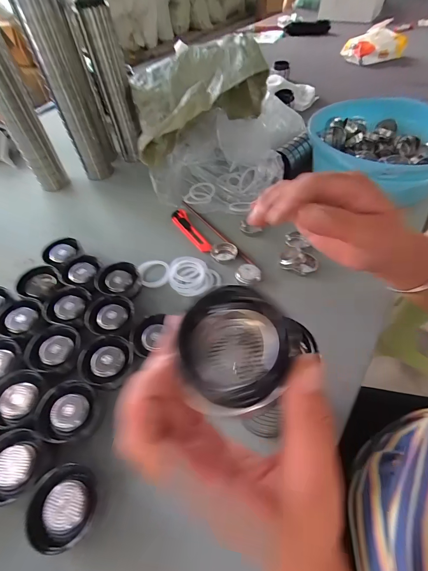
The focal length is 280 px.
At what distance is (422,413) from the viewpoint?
0.363m

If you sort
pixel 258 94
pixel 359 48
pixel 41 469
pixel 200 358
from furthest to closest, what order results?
pixel 359 48
pixel 258 94
pixel 41 469
pixel 200 358

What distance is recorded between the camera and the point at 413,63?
1076mm

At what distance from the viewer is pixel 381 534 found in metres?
0.271

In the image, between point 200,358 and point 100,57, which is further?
point 100,57

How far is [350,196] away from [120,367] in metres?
0.328

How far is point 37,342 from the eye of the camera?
37.7 centimetres

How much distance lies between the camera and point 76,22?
546 millimetres

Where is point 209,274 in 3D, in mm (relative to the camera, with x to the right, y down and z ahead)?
(-8, -19, 478)

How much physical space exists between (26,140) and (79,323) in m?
0.463

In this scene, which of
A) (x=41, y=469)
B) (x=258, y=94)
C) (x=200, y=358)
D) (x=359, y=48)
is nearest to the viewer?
(x=200, y=358)

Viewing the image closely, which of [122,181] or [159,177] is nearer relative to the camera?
[159,177]

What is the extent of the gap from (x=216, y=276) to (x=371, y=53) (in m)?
1.191

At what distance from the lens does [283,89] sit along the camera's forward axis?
0.848 meters

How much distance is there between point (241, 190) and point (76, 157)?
40.4 centimetres

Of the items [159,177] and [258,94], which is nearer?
[258,94]

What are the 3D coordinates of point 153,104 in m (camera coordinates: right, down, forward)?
(-0.134, -0.404, 0.620)

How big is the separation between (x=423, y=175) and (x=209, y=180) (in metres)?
0.405

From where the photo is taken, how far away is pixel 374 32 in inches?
41.31

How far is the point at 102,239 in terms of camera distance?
2.401 feet

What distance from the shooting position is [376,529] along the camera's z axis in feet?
0.910

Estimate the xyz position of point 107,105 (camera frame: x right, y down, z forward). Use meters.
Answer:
(-0.251, -0.423, 0.652)

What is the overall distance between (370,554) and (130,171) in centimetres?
79.7
